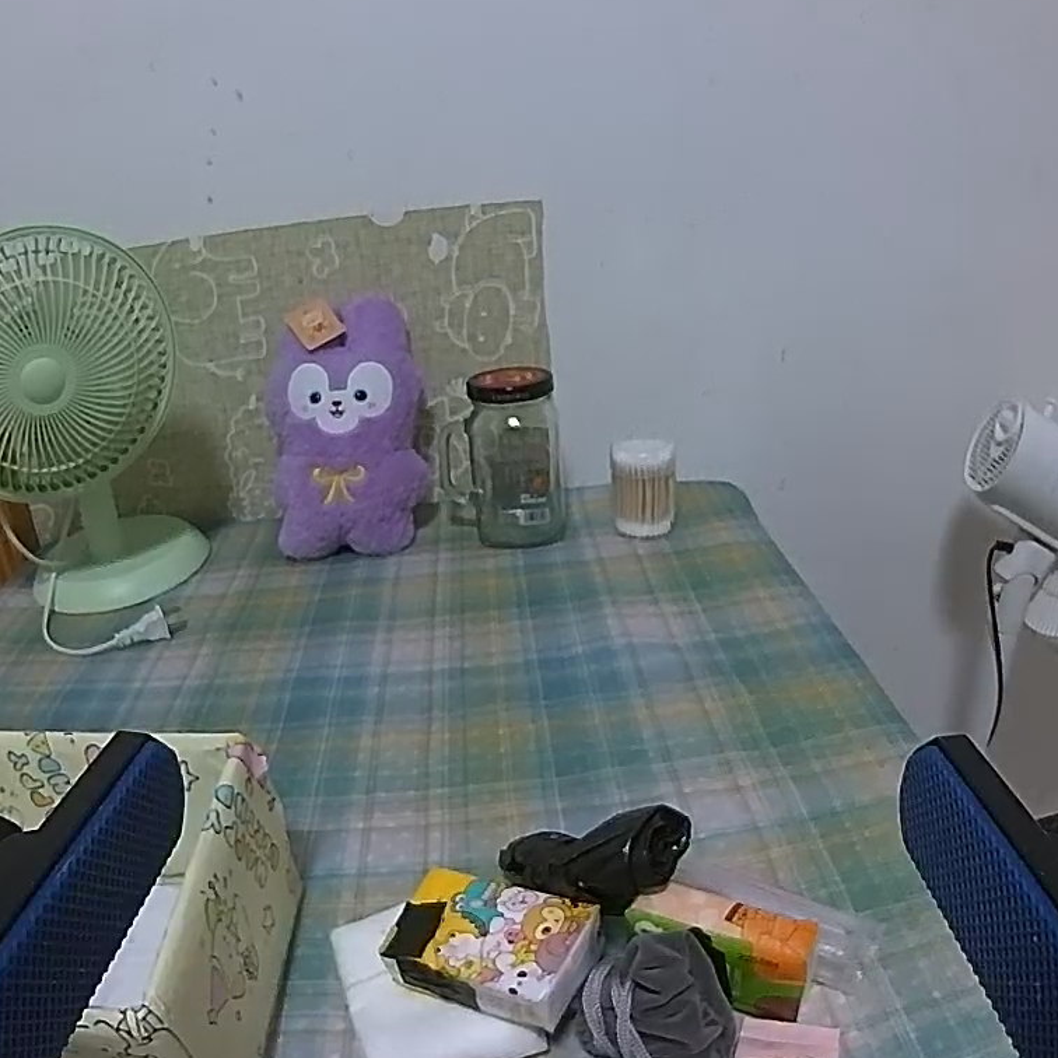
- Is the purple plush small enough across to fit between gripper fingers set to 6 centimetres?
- no
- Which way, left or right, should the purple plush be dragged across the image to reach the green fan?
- left
